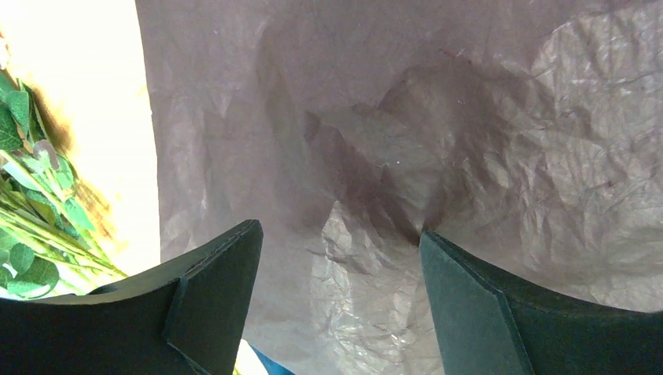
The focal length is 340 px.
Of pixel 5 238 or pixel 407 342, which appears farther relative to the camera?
pixel 5 238

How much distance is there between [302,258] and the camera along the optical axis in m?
0.18

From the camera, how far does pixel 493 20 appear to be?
107 mm

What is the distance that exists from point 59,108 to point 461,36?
267 millimetres

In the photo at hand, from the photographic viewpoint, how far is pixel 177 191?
0.22 m

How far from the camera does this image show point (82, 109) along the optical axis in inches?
8.85

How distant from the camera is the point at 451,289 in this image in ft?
0.35

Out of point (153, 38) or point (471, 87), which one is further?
point (153, 38)

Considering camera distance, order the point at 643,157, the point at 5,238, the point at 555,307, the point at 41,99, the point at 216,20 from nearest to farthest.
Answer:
1. the point at 555,307
2. the point at 643,157
3. the point at 216,20
4. the point at 41,99
5. the point at 5,238

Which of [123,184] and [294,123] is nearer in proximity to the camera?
[294,123]

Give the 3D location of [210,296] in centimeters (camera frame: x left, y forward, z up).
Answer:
(4.0, 10.5, -3.3)

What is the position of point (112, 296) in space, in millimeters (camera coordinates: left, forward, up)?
(47, 69, -22)

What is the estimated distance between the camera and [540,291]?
83 millimetres

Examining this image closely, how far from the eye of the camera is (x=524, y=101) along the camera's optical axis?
11.4 centimetres

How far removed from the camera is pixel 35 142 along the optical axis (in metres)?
0.24

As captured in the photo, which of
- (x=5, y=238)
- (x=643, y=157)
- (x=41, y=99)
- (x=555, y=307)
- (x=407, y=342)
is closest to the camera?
(x=555, y=307)

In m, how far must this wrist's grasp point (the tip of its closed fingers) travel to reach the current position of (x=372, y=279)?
0.04

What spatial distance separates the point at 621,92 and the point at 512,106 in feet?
0.10

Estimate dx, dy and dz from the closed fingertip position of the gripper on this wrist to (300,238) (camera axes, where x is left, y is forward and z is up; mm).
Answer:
(19, 27, -6)

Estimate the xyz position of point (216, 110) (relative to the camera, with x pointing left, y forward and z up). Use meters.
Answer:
(0.063, 0.176, 0.042)

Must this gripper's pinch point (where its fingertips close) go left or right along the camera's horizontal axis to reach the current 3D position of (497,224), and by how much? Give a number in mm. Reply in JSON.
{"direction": "right", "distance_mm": 68}

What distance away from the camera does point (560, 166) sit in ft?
0.39

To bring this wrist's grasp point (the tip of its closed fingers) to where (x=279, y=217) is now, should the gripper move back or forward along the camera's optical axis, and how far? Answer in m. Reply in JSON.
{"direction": "forward", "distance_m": 0.029}

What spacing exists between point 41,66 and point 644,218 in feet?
1.09

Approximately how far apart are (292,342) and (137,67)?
0.18 metres

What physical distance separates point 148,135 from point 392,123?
0.517 ft

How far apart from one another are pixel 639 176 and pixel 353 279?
121mm
